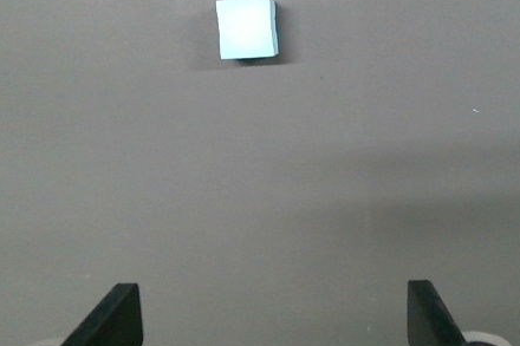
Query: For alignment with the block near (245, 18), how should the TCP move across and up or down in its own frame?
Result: The sideways and vertical offset from the gripper's axis to the block near (245, 18) is 5 cm left and 16 cm up.
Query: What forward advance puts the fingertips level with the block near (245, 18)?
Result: Only counting the approach direction, the block near (245, 18) is forward of the fingertip plane by 34 cm.
